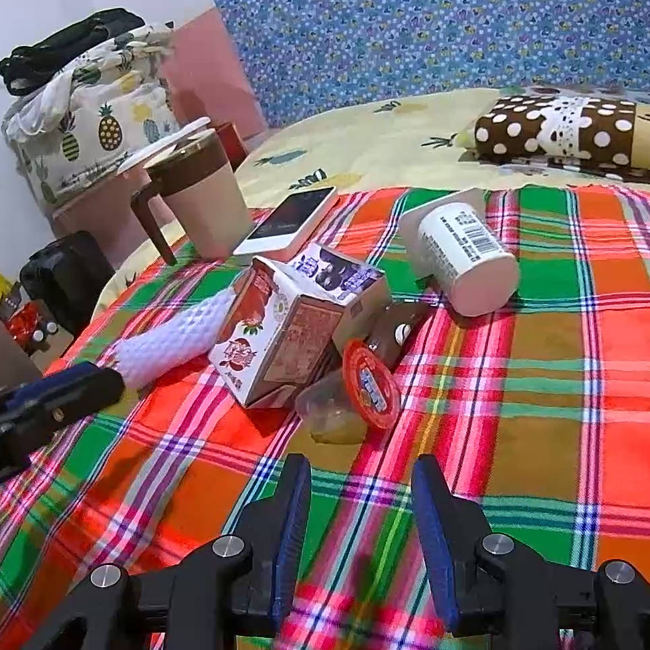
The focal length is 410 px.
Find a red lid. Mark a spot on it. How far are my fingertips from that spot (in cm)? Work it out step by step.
Where the fingertips would meet: at (359, 479), depth ≈ 12.9 cm
Red lid: at (360, 394), depth ≈ 18.5 cm
Forward = object depth − fingertip depth = 18.5 − 12.9 = 5.6 cm
Right of the fingertips ≈ 0.1 cm
Down from the fingertips ≈ -2.4 cm
Straight-line distance = √(forward² + right² + down²) = √(5.6² + 0.1² + (-2.4)²) = 6.1 cm
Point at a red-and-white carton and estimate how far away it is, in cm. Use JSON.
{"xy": [273, 344], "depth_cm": 20.6}
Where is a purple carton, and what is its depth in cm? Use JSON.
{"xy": [343, 277], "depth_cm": 25.1}
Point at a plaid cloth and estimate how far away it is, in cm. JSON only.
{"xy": [600, 391], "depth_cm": 18.1}
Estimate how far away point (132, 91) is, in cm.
81.9
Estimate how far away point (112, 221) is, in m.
0.991
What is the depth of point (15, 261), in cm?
96.3
